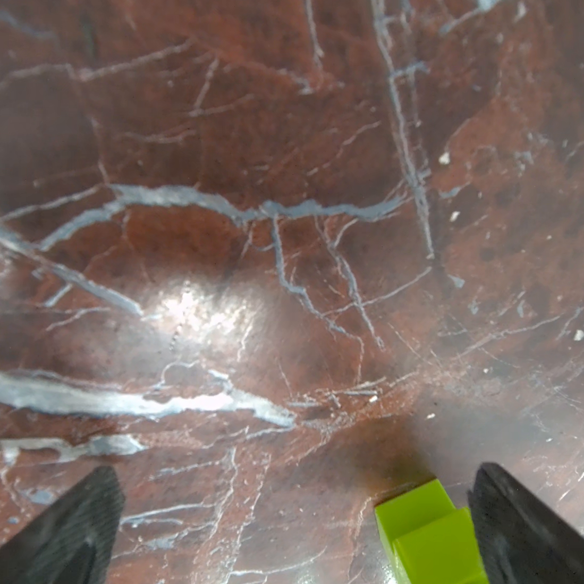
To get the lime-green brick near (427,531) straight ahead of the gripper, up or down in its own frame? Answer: For pointing at the lime-green brick near (427,531), the required vertical shift in the end effector's frame is down.
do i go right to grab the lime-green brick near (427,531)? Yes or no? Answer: yes
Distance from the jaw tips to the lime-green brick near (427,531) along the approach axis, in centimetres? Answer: Depth-wise, along the approach, the lime-green brick near (427,531) lies in front of the fingers by 2.7 cm.
